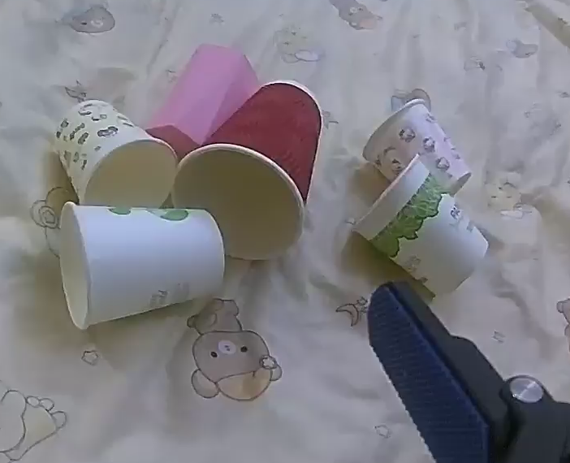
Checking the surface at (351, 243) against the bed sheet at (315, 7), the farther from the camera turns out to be the bed sheet at (315, 7).
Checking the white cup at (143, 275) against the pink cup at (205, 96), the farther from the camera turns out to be the pink cup.
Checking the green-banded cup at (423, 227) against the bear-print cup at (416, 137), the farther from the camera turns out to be the bear-print cup.
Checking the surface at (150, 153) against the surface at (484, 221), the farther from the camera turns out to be the surface at (484, 221).
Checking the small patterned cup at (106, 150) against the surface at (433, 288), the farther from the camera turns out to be the surface at (433, 288).
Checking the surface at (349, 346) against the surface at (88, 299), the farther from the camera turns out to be the surface at (349, 346).
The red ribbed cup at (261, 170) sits 28cm from the camera.
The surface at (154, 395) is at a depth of 26cm.
